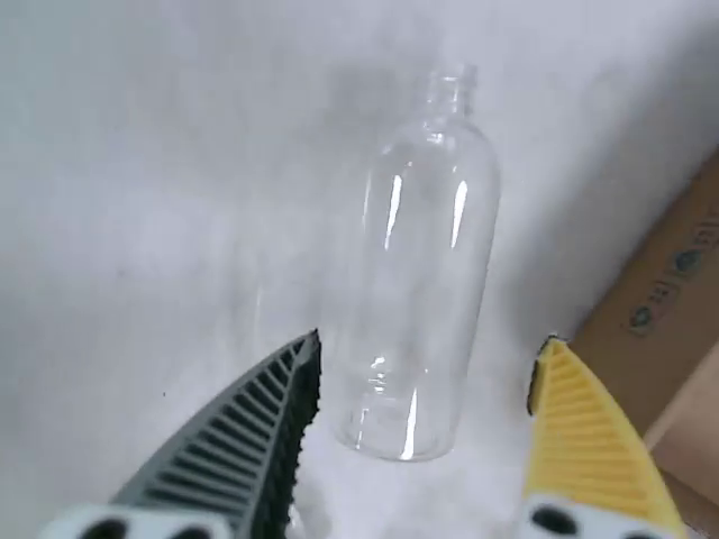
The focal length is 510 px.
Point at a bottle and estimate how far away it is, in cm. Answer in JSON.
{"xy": [420, 246], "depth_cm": 17.2}
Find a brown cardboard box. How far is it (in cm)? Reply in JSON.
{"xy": [647, 339], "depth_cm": 15.1}
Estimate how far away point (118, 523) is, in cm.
7.1
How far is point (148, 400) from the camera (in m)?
0.171
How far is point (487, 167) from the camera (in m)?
0.170
